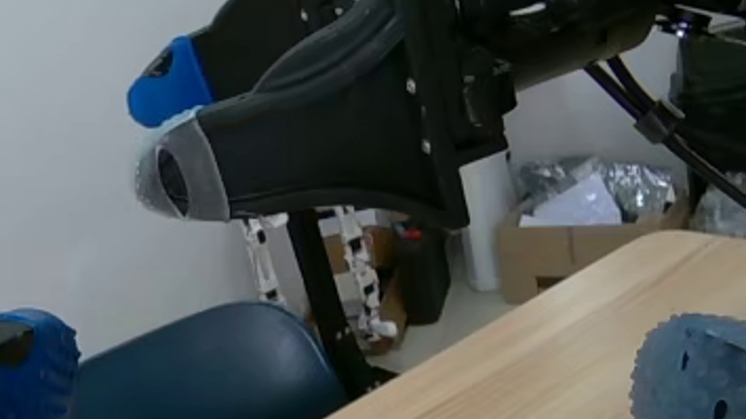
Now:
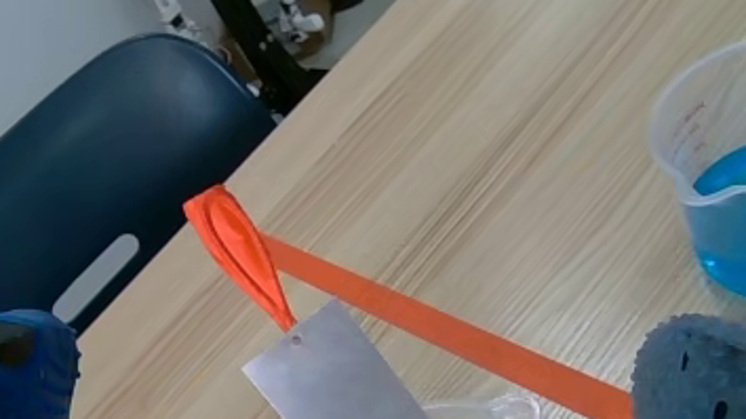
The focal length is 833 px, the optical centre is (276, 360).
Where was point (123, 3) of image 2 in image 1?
[228, 271]
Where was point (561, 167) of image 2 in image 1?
out of view
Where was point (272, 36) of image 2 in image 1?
[349, 330]
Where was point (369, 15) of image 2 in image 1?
[447, 337]
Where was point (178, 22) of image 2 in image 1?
[271, 295]
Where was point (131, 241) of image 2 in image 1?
out of view
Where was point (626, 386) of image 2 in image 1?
out of view
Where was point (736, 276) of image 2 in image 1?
out of view
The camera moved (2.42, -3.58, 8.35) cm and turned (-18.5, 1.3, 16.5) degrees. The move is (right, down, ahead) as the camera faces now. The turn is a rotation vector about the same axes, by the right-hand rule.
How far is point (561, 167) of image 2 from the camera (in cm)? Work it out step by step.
Same point in image 1: out of view, so can't triangulate
Depth ≈ 48.9 cm
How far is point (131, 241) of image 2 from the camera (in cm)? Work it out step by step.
Same point in image 1: out of view, so can't triangulate
Depth ≈ 81.8 cm
